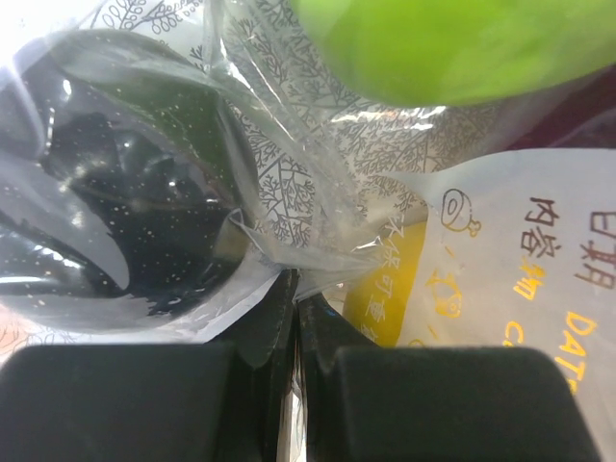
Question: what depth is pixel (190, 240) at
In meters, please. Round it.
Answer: 0.13 m from the camera.

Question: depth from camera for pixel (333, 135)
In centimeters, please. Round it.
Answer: I'd say 13 cm.

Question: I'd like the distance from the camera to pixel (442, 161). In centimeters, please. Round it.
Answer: It's 13 cm away.

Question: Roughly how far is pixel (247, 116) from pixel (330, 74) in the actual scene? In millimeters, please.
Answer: It comes to 28 mm.

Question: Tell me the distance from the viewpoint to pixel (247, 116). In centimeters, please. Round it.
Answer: Looks like 12 cm.

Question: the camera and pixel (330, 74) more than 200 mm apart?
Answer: No.

